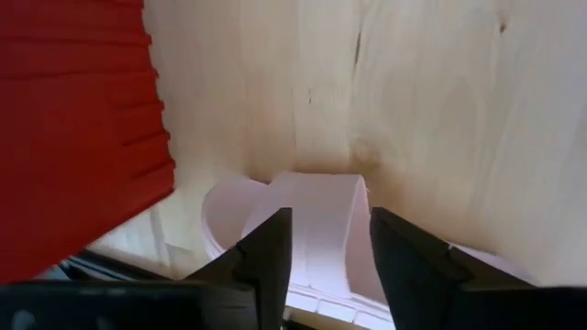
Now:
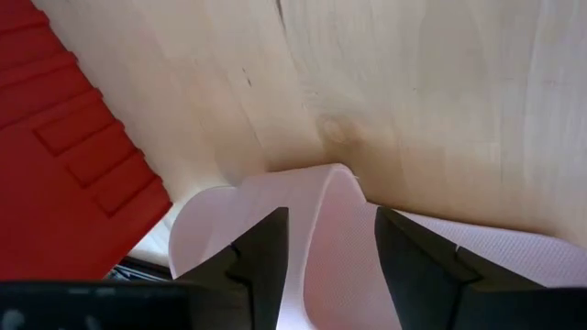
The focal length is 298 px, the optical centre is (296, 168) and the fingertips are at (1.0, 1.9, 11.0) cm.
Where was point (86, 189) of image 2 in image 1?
[126, 147]
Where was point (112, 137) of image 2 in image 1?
[151, 114]
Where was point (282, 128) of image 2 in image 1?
[321, 141]
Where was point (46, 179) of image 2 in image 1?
[98, 128]
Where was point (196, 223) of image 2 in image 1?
[229, 202]
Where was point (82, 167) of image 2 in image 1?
[123, 129]
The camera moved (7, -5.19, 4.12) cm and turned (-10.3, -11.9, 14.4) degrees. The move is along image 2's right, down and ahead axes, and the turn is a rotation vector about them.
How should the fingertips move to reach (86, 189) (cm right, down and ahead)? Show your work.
Match in image 1: (126, 147)
Lens distortion: small
Without the rotation = (126, 147) rotated by (10.3, 11.9, -14.4) degrees = (192, 130)
Parallax in x = 192 - 86 = 106 px
Pixels from centre = 192 - 296 = -104 px
Depth = (focal length × move right - pixels from centre × move ahead) / parallax = (298 × 7 - (-104) × 4.12) / 106 = (2086 - (-428.48)) / 106 = 2514.48 / 106 = 23.7 cm
Right of the camera ≈ -16.9 cm
Down from the camera ≈ 1.7 cm
From the fingertips = (right, down, depth) - fingertips = (-16.9, 1.7, 23.7) - (1.0, 1.9, 11.0) = (-17.9, -0.2, 12.7) cm
Is that point where the fingertips would close? no
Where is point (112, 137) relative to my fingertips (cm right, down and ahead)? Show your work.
Match in image 1: (151, 114)
Lens distortion: small
Without the rotation = (151, 114) rotated by (10.3, 11.9, -14.4) degrees = (202, 93)
Parallax in x = 202 - 112 = 90 px
Pixels from centre = 202 - 296 = -94 px
Depth = (focal length × move right - pixels from centre × move ahead) / parallax = (298 × 7 - (-94) × 4.12) / 90 = (2086 - (-387.28)) / 90 = 2473.28 / 90 = 27.5 cm
Right of the camera ≈ -17.1 cm
Down from the camera ≈ -2.8 cm
From the fingertips = (right, down, depth) - fingertips = (-17.1, -2.8, 27.5) - (1.0, 1.9, 11.0) = (-18.1, -4.7, 16.5) cm
Is that point where the fingertips would close? no
